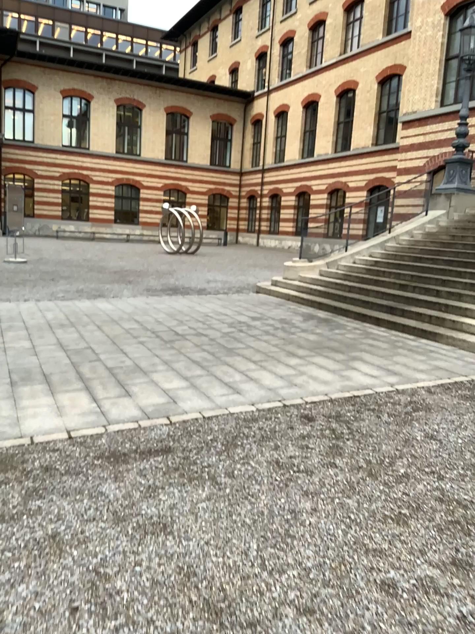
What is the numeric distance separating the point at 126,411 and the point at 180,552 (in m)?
1.86

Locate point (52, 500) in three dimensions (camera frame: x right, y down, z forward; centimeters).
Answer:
(-99, 102, 284)

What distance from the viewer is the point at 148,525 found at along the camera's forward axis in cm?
262

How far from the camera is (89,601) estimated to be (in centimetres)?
207

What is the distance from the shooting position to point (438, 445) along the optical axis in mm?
3672

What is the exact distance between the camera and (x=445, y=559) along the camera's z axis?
2.42 m

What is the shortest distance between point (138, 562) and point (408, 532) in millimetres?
1317

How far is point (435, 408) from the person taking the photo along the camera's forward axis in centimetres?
443

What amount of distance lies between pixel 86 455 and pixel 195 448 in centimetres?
70

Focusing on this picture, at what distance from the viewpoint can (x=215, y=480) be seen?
3111 millimetres

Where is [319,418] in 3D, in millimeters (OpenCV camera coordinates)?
(652, 855, 4180)

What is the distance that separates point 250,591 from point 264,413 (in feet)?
6.95

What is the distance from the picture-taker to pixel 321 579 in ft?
7.41

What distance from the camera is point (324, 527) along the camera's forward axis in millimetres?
2645

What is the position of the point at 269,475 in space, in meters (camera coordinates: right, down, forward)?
(0.20, 1.00, 3.19)

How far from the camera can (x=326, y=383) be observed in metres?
4.97
